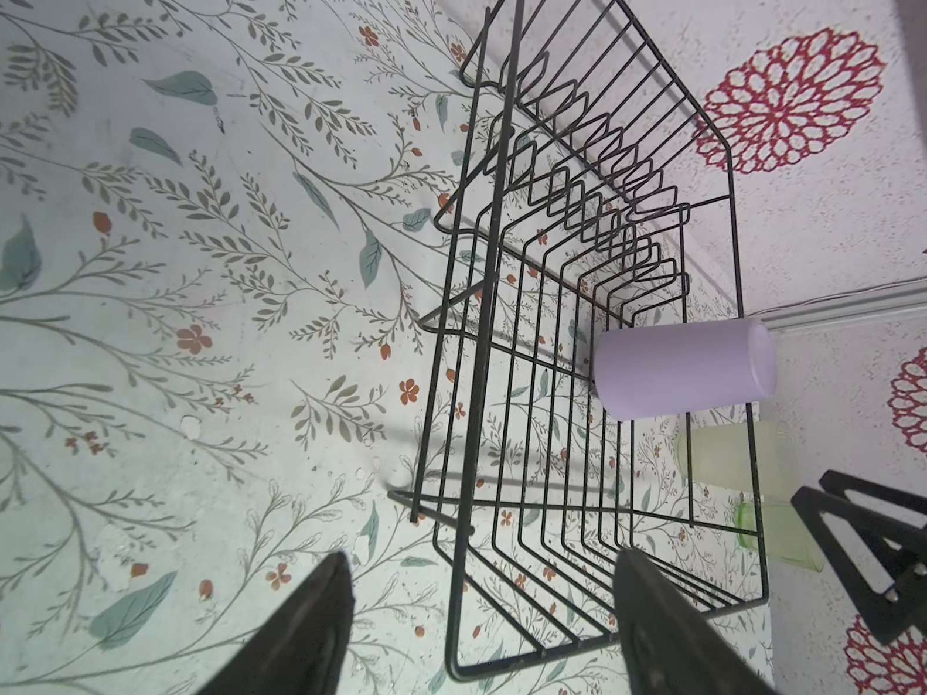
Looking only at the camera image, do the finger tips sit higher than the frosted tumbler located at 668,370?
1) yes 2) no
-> 2
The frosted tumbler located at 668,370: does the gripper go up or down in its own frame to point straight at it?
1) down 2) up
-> 1
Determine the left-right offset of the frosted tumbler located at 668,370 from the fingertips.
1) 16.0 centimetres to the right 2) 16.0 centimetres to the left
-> 1
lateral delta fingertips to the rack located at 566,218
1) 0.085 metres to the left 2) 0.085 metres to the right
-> 2
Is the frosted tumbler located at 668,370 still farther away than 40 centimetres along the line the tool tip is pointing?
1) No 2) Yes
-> 1
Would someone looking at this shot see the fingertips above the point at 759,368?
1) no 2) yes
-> 1
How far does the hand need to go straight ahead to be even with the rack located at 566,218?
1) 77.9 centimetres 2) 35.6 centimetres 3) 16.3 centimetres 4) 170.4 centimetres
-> 2
